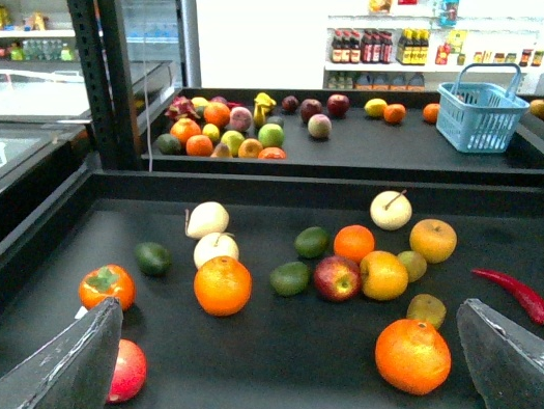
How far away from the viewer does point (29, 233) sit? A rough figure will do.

30 inches.

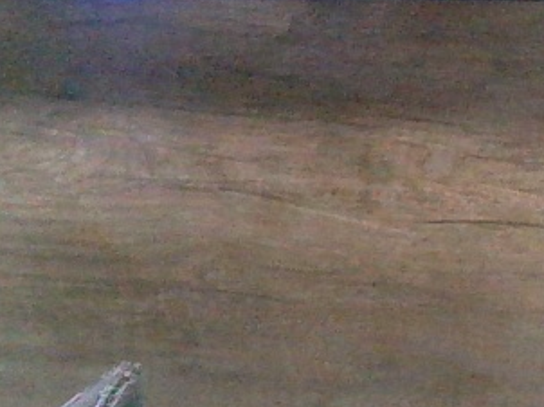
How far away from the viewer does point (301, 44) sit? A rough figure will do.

14 inches.

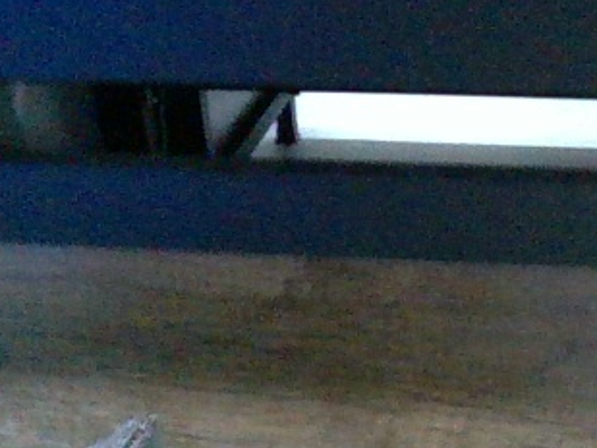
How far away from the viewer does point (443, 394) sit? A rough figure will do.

9 inches.

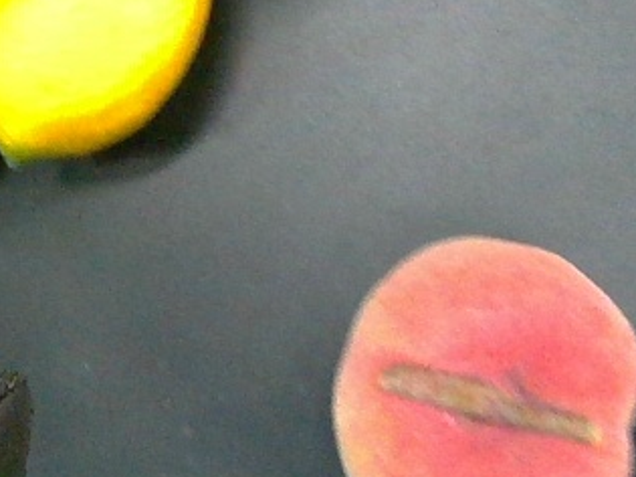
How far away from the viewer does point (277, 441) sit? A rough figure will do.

10 inches.

